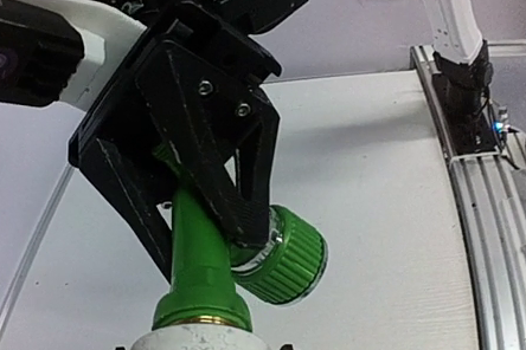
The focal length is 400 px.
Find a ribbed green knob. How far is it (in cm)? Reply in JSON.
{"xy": [286, 271], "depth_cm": 14.9}
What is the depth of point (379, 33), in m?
0.712
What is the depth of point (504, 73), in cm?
61.8
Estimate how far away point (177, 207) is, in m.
0.142
